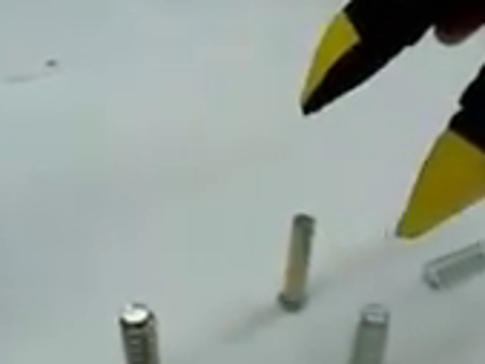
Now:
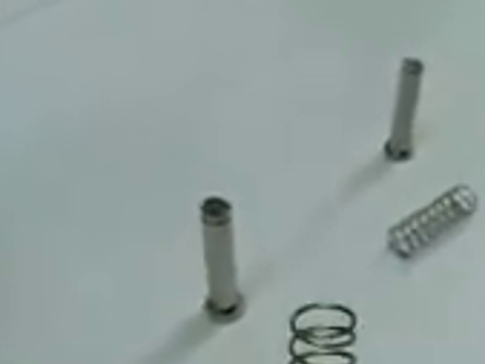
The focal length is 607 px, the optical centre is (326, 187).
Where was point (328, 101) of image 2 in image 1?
[390, 161]
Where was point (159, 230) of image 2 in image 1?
[245, 239]
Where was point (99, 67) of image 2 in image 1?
[202, 105]
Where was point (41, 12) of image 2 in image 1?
[152, 50]
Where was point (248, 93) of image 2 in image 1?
[325, 145]
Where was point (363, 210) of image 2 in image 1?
[407, 248]
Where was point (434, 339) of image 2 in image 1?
[449, 348]
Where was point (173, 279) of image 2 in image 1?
[253, 276]
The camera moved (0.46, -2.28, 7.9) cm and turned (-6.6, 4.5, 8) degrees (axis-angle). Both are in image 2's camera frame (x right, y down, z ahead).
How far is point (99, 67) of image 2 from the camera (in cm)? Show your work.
In image 1: (202, 105)
Lens distortion: too large to triangulate
Estimated depth ≈ 39.8 cm
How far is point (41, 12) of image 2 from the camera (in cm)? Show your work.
In image 1: (152, 50)
Lens distortion: too large to triangulate
Estimated depth ≈ 46.6 cm
